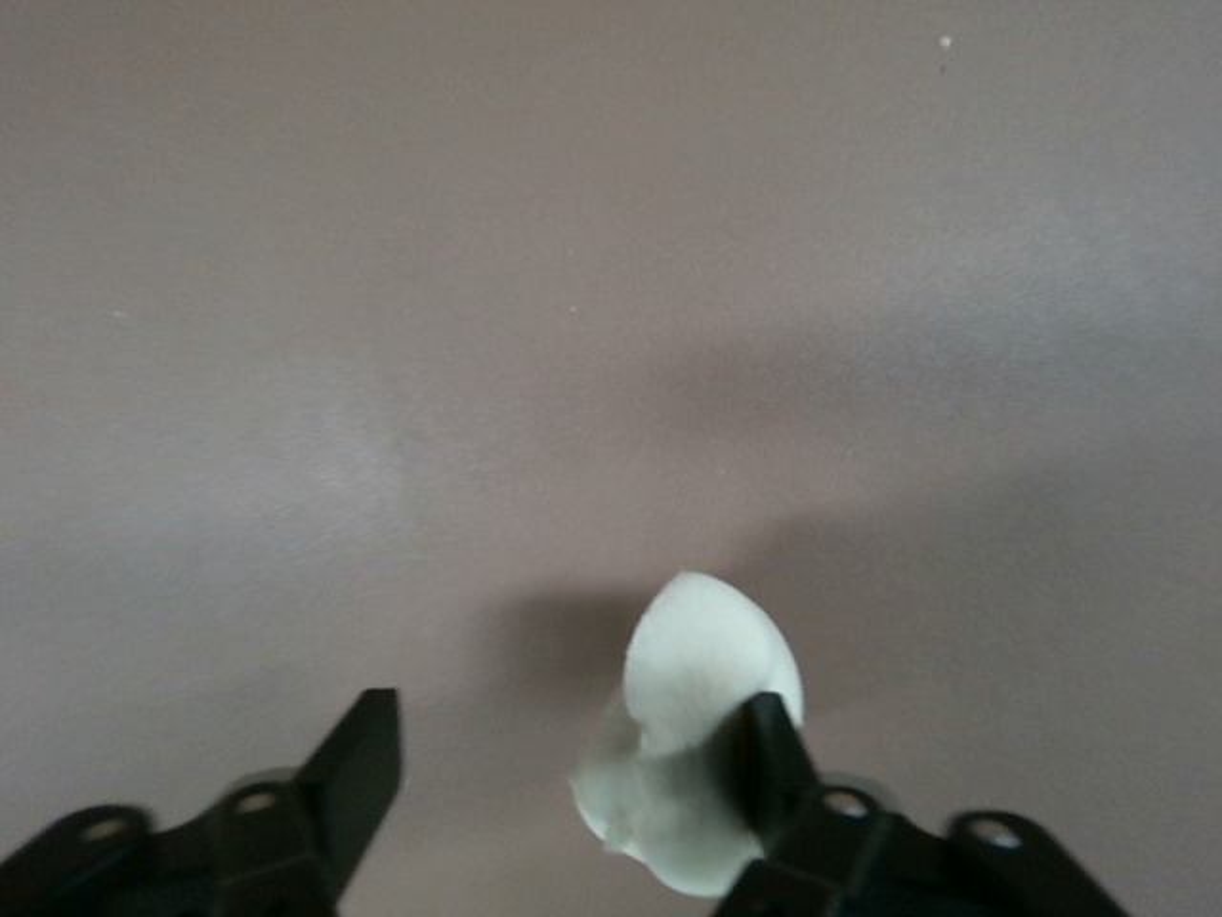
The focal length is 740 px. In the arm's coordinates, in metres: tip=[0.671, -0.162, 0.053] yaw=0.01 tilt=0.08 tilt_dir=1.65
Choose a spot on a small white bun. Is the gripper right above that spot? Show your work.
Small white bun: at (692, 726)
Spot straight below the gripper: (584, 672)
Error right in the image ≈ 0.025 m
Error up in the image ≈ 0.009 m, ignoring height (the point only appears below the landing spot because of the viewpoint)
Image right, in the arm's axes = (cos(yaw), sin(yaw)) = (cos(0.01), sin(0.01)) = (1.000, 0.010)
Image up, in the arm's axes = (-sin(yaw), cos(yaw)) = (-0.010, 1.000)
Move = error right * image right + error up * image up = 0.025 * (1.000, 0.010) + 0.009 * (-0.010, 1.000) = (0.025, 0.009) m
Target = tip + move = (0.671, -0.162) + (0.025, 0.009) = (0.696, -0.153) m
Distance to move = sqrt(0.025^2 + 0.009^2) = 0.027 m
Lined up (within 0.02 m)? 0.027 >= 0.02, so no
